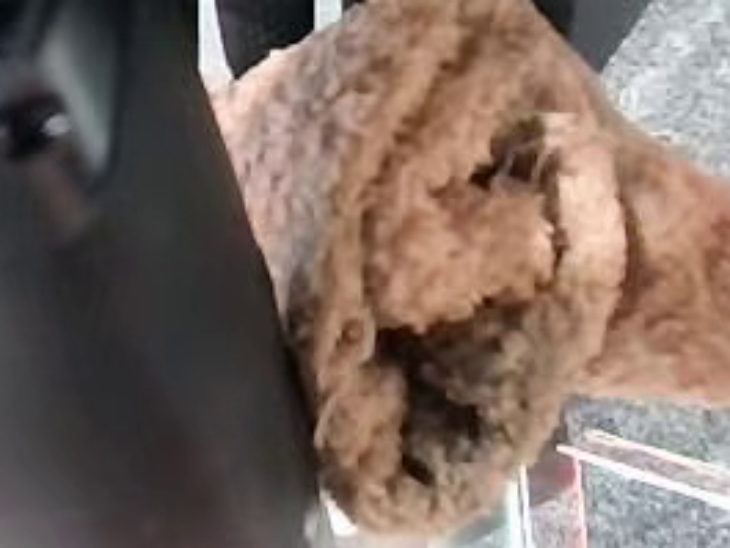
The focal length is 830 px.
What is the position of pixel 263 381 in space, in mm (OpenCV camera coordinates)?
(-11, 11, 88)

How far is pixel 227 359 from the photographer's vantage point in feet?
0.273

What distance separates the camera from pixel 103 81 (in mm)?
60

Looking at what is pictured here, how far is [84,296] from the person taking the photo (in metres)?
0.068

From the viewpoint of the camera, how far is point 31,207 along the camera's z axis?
6.1 centimetres

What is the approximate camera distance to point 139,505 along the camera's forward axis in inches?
3.42

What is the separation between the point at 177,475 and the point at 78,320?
0.079 ft

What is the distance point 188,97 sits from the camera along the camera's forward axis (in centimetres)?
7.2

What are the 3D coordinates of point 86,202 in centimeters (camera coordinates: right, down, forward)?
(-2.1, -0.6, 6.3)

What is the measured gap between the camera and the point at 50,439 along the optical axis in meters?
0.078

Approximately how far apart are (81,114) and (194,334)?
0.026 m

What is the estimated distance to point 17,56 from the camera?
0.055 meters

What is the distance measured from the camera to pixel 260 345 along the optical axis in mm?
87

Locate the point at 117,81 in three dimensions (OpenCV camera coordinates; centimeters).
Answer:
(-1.9, -1.5, 6.2)
